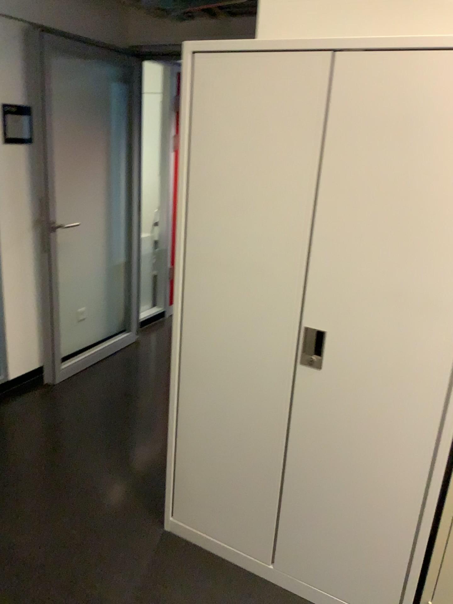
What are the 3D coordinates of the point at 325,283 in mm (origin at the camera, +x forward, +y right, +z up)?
(1563, 311, 38)

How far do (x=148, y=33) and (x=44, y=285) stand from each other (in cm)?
186

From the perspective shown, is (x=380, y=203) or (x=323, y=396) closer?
(x=380, y=203)

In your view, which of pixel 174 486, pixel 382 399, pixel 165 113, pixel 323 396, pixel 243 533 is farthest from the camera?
pixel 165 113

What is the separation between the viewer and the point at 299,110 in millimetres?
1479

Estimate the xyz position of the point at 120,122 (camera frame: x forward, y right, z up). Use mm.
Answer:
(3562, -745, 1223)

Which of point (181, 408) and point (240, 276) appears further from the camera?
point (181, 408)

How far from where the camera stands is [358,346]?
155 cm

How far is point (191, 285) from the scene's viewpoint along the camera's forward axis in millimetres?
1809

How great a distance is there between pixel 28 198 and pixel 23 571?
78.8 inches

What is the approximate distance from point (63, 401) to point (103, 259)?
113cm

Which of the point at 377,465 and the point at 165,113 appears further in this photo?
the point at 165,113

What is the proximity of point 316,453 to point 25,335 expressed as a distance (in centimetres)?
220

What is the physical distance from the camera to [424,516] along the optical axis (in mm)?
1566

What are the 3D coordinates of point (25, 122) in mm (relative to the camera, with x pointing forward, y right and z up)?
(2838, -1126, 974)

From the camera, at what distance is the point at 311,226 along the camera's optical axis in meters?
1.55

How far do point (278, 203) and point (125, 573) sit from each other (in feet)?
4.86

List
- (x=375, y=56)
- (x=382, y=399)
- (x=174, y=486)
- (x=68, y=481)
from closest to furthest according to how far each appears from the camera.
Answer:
(x=375, y=56) → (x=382, y=399) → (x=174, y=486) → (x=68, y=481)

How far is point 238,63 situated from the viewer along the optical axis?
154 centimetres

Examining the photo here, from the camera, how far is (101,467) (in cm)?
247

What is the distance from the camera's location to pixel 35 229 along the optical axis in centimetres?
305

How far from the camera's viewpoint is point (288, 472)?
70.8 inches

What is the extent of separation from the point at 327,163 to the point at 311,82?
23cm
